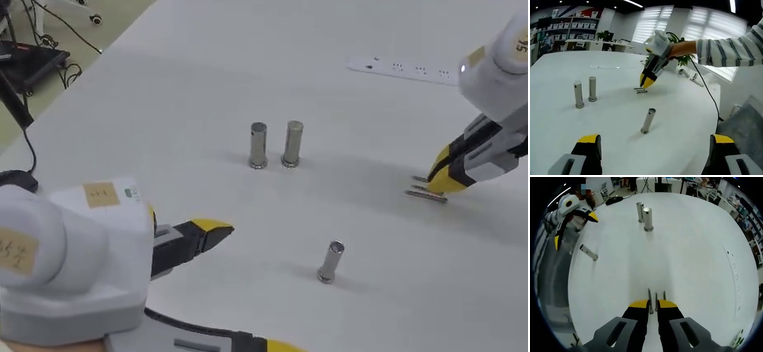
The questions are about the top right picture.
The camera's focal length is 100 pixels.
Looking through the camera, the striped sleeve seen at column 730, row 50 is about 8 in away.
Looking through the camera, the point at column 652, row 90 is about 16 in away.
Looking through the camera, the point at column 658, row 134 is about 8 in away.
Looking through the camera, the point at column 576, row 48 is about 130 in away.
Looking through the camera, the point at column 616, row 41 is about 137 in away.
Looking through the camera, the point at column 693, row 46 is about 11 in away.
